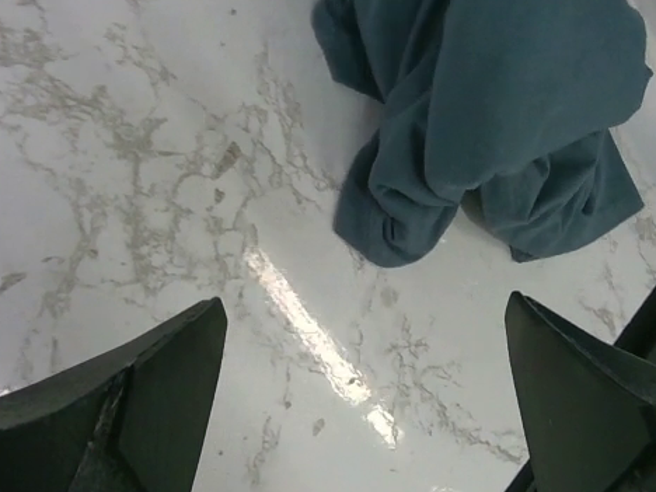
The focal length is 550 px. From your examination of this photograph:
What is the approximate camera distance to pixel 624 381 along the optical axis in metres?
0.085

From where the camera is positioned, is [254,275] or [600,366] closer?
[600,366]

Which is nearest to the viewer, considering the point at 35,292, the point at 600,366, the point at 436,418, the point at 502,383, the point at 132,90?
the point at 600,366

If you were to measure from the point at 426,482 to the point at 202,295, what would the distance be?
0.193 meters

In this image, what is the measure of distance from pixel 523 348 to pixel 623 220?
1.238ft

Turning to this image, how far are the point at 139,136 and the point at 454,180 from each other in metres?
0.174

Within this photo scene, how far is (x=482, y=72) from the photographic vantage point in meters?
0.268

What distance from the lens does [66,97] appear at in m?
0.296

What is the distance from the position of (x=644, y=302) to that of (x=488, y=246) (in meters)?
0.184

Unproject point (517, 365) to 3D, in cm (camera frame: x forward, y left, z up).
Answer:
(13.6, -4.8, -3.0)

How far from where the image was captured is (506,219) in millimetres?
354

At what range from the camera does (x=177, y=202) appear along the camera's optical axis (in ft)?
1.028

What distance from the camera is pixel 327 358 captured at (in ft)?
1.119

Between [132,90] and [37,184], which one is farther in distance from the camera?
[132,90]

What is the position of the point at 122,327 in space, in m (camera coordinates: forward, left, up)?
(0.297, 0.107, -0.043)

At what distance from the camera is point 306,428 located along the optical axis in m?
0.331

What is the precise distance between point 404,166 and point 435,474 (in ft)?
0.679

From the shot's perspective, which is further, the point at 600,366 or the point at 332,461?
the point at 332,461

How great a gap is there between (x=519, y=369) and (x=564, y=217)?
0.285m

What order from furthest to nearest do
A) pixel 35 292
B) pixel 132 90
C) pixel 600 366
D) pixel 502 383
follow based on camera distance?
1. pixel 502 383
2. pixel 132 90
3. pixel 35 292
4. pixel 600 366

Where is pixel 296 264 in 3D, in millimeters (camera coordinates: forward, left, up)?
(338, 19, -11)

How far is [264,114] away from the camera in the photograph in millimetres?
339

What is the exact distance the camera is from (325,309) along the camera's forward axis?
0.343 metres
